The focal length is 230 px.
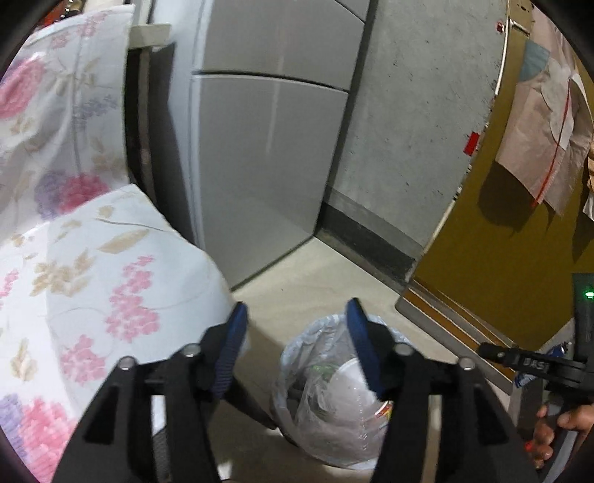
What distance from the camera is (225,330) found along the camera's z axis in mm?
94

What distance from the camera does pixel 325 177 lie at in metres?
0.778

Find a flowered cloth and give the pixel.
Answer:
[92, 278]

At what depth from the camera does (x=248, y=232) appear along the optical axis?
0.611m

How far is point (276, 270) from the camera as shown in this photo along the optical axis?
816 mm

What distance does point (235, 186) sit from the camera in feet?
1.578

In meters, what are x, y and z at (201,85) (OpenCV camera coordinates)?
(-0.156, -0.272, 0.278)

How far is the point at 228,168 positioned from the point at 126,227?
293 mm

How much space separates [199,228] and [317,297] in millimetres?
452

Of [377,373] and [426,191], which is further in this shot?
[426,191]

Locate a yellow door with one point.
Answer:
[501, 260]

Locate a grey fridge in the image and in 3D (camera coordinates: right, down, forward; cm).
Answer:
(260, 148), at (-8.1, -22.8, 47.1)

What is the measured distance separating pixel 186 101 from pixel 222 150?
128 mm

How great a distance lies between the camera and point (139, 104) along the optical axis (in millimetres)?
314

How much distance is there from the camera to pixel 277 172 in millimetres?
568

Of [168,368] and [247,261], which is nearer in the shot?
[168,368]

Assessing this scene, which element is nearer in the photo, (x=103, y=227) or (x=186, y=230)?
(x=103, y=227)

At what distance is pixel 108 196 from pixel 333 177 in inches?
31.53

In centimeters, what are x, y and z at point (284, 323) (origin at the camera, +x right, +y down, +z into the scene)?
(-3.4, 21.8, 66.6)

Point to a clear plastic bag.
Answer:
[326,438]

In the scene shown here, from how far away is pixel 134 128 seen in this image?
36.0cm
